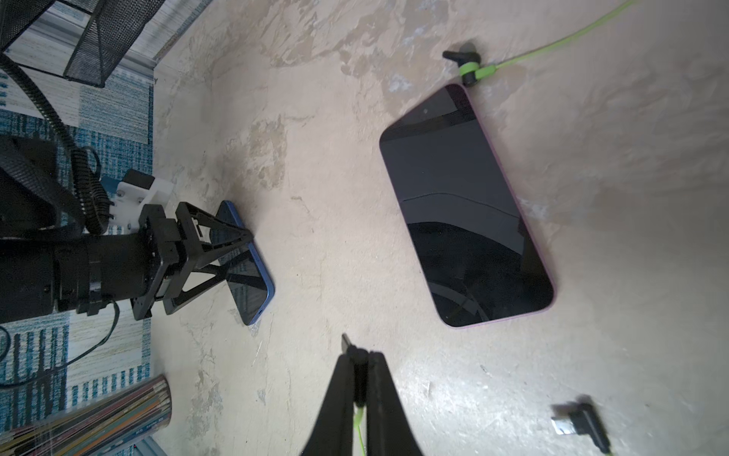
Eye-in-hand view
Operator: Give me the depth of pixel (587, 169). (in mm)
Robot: 144
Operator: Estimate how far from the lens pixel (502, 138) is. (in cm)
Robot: 16.9
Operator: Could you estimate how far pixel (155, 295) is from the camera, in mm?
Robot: 246
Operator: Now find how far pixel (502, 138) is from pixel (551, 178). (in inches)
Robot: 1.5
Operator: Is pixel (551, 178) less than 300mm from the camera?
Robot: Yes.
